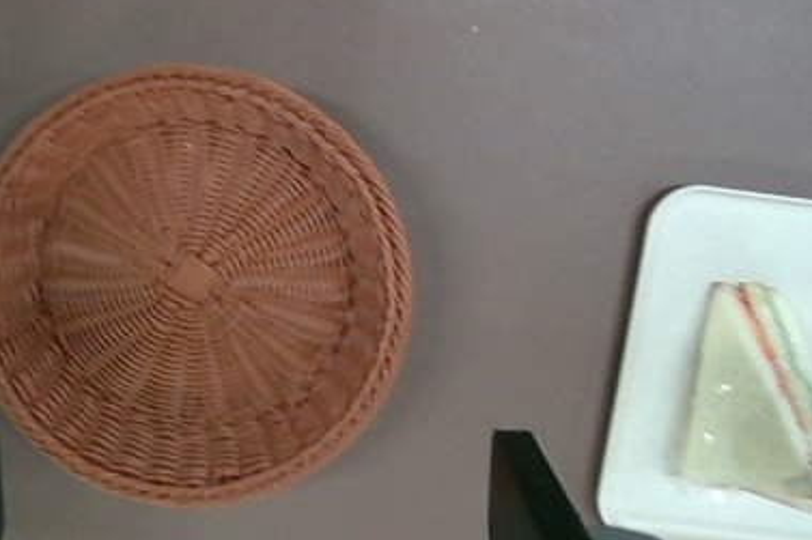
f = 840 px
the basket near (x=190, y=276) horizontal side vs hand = left
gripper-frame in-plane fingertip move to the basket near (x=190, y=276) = 7.1 cm to the left, then 8.7 cm down
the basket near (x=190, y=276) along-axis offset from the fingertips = 40.9 cm
